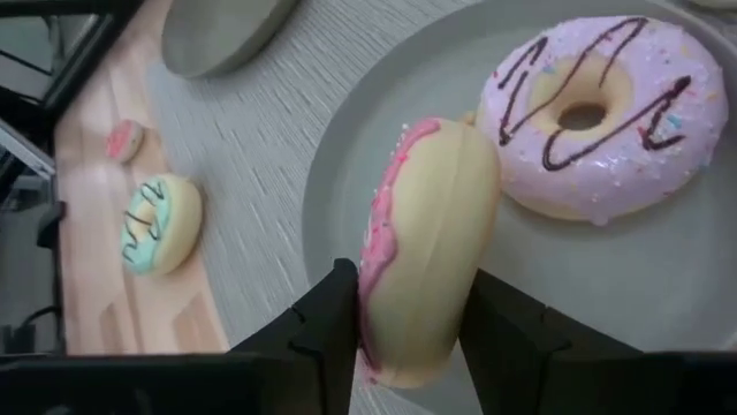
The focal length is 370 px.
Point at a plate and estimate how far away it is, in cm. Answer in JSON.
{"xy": [636, 276], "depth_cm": 13.7}
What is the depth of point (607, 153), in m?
0.127
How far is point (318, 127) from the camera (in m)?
0.258
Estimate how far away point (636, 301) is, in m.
0.135
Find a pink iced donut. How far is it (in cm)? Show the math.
Pixel: (127, 136)
Edge pixels: (115, 158), (133, 121)
Size in the image = √((133 − 115)² + (158 − 121)²) = 41 px
Actual size ≈ 4.3 cm
Depth = focal length × actual size ÷ size in the image = 370 × 4.3 ÷ 41 = 38.8 cm
